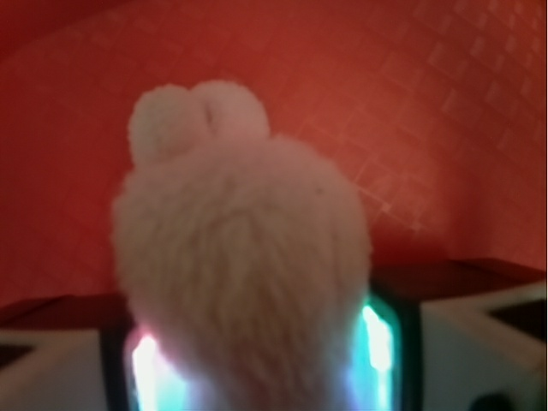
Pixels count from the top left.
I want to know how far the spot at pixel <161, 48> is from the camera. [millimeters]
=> Approx. 64 mm.
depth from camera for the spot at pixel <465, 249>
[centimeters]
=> Approx. 6 cm.
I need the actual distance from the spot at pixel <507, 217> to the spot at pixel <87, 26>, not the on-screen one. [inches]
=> Approx. 4 in.
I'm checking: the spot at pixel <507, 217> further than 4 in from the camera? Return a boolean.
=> False
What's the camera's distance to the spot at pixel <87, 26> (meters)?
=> Approx. 0.06 m.
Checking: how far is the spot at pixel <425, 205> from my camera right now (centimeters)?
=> Approx. 6 cm.
